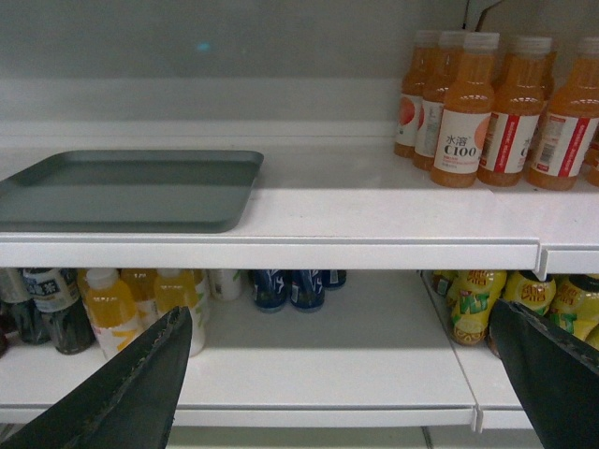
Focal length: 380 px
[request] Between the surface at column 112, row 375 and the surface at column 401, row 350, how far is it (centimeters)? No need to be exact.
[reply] 64 centimeters
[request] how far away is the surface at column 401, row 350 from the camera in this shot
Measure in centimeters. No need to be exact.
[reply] 66 centimeters
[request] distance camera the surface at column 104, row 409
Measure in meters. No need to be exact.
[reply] 0.06 meters
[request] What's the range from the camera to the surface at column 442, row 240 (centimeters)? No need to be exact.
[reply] 41 centimeters
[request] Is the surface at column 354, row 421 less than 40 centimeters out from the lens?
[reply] No
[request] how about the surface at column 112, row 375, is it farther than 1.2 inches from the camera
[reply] Yes
